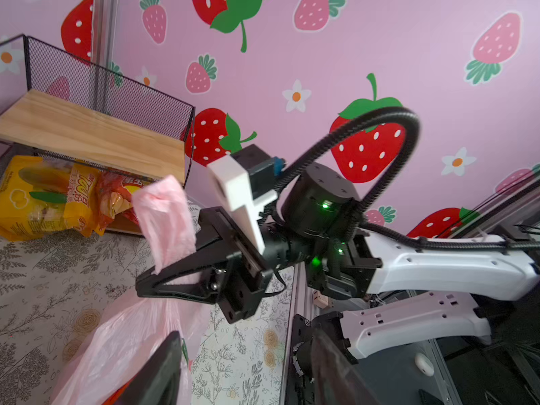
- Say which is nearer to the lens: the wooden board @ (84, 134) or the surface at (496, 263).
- The surface at (496, 263)
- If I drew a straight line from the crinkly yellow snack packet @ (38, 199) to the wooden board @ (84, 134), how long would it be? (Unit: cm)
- 12.9 cm
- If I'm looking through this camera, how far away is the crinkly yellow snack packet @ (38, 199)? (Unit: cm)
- 34.4 cm
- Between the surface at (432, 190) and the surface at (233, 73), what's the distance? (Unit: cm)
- 54.6 cm
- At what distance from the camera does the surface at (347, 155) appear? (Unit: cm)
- 58.0 cm
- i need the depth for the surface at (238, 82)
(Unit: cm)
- 54.2 cm
